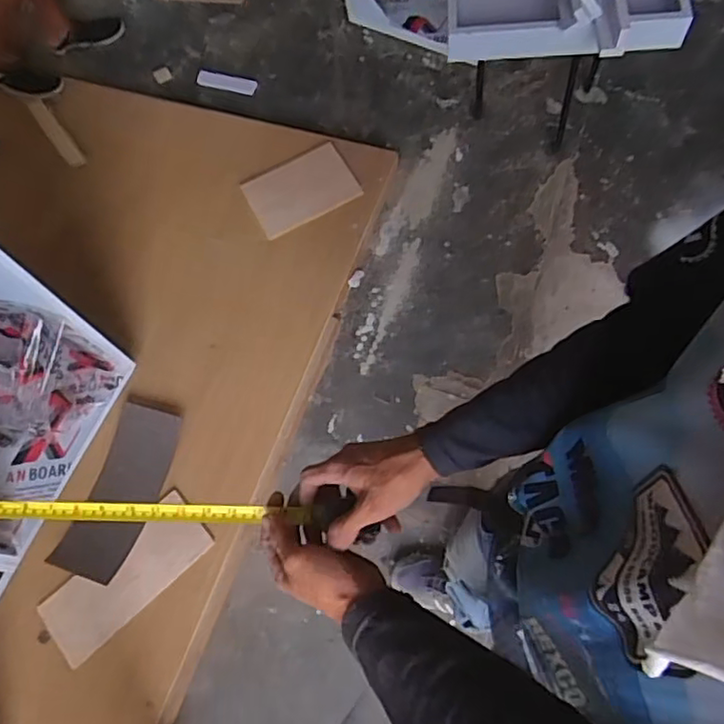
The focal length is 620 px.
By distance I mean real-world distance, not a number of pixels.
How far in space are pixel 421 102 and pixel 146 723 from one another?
1733mm

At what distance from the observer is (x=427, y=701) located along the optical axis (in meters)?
0.450

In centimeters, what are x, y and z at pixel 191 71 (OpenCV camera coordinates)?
(-55.5, -94.6, 202.7)

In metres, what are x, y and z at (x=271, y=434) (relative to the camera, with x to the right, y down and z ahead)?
(-0.229, 0.184, 1.567)

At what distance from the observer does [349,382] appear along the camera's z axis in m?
1.576

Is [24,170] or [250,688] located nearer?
[250,688]

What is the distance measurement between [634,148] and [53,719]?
1923 mm

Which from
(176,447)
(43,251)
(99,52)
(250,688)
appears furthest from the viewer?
(99,52)

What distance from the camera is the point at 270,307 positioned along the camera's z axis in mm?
1661

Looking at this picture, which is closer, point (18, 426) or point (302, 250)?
point (18, 426)

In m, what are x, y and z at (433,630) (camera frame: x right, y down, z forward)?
(0.057, 0.213, 0.494)

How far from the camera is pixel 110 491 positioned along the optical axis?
1455 mm

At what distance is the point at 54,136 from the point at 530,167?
1389mm

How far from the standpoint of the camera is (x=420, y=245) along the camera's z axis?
5.510 feet

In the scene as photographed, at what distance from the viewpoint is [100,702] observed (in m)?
1.295

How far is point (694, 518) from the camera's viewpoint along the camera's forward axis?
1.005ft

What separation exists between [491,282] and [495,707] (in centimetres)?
129.7

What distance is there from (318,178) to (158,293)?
0.536 metres

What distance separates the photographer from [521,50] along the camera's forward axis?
130.1 cm

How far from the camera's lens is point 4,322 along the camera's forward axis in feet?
4.694

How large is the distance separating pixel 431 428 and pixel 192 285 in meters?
1.273

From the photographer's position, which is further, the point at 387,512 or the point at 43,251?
the point at 43,251

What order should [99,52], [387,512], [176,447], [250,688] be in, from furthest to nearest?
[99,52], [176,447], [250,688], [387,512]
